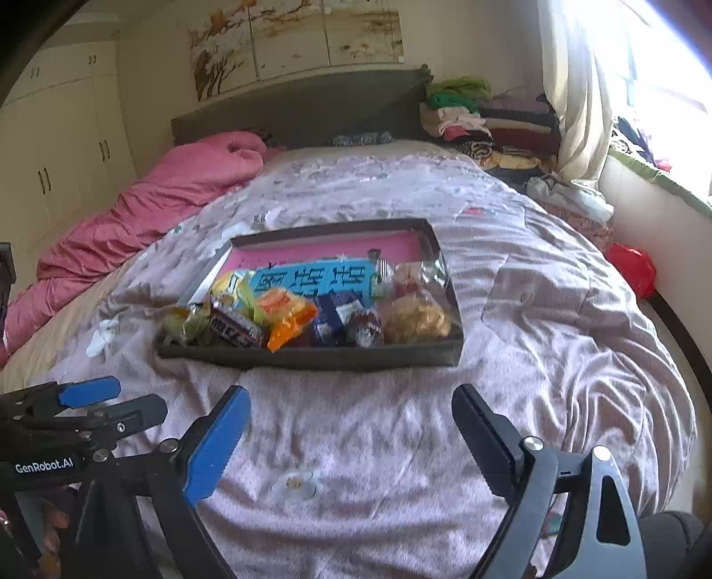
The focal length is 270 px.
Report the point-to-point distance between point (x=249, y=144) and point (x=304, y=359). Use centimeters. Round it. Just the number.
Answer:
137
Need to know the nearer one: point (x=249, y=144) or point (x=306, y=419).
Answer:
point (x=306, y=419)
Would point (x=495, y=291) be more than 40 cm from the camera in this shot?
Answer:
no
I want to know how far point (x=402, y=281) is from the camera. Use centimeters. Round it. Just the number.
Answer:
25
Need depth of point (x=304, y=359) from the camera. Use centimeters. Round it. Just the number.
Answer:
21
